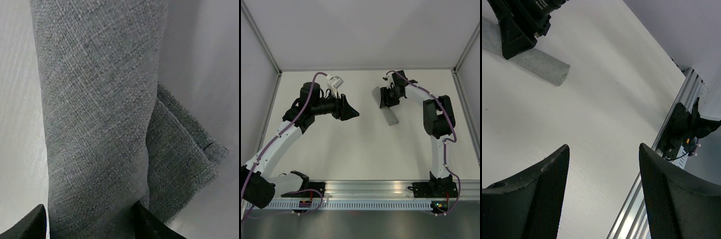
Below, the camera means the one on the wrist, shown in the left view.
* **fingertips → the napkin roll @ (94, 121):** 2 inches
